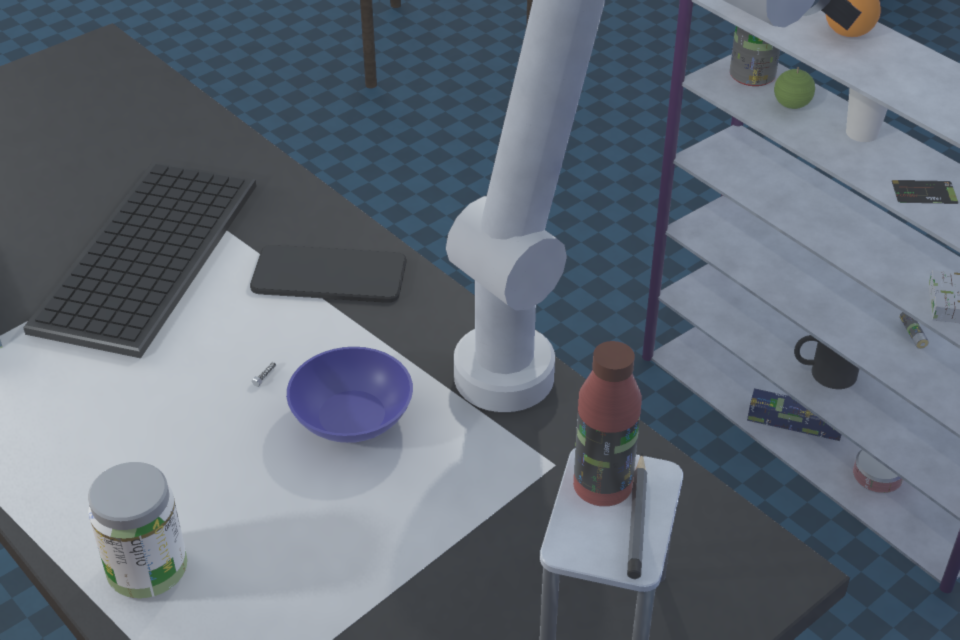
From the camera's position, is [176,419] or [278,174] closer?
[176,419]

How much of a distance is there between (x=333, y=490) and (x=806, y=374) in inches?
51.34

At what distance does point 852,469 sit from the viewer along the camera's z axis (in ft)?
8.004

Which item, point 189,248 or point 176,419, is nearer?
point 176,419

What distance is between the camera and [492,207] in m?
1.251

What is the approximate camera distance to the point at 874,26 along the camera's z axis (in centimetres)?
203.7

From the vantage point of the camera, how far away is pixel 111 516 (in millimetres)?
1134

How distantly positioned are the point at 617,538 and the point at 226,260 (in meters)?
0.639

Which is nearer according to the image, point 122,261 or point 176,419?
point 176,419

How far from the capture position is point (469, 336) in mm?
1397

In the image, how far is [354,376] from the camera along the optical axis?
1.386m

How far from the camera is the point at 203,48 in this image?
3.481m

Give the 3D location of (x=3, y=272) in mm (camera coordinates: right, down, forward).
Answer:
(-515, -51, 1525)

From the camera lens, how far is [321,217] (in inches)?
62.86

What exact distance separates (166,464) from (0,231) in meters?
0.427

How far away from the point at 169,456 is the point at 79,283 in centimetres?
26.6

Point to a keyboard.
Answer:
(141, 260)

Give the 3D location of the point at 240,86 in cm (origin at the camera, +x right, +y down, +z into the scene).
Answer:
(-56.9, -55.5, 335.3)

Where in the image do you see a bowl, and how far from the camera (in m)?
[349,393], 1.381 m
